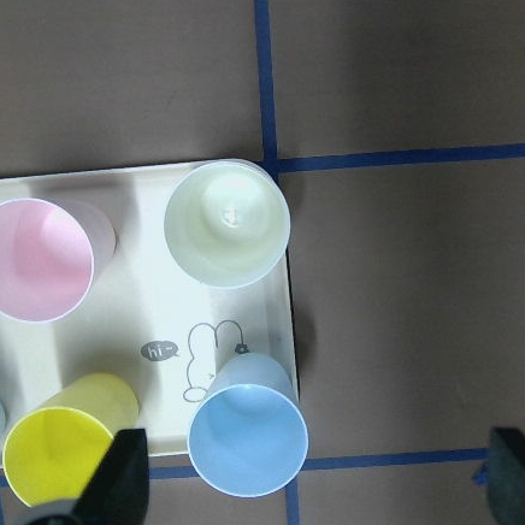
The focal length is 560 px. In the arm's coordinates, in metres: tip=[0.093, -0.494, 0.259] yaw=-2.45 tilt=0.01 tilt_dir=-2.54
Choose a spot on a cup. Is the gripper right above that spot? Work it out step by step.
Cup: at (248, 437)
Spot straight below the gripper: (296, 274)
Offset right in the image: about -0.037 m
Offset up in the image: about -0.115 m
Image right, in the arm's axes = (cos(yaw), sin(yaw)) = (cos(-2.45), sin(-2.45)) = (-0.770, -0.638)
Image up, in the arm's axes = (-sin(yaw), cos(yaw)) = (0.638, -0.770)
Move = offset right * image right + offset up * image up = -0.037 * (-0.770, -0.638) + (-0.115) * (0.638, -0.770) = (-0.045, 0.112) m
Goal = tip + move = (0.093, -0.494) + (-0.045, 0.112) = (0.048, -0.382) m
Length of the move = sqrt((-0.045)^2 + 0.112^2) = 0.121 m
Lined up (within 0.02 m)? 0.121 >= 0.02, so no
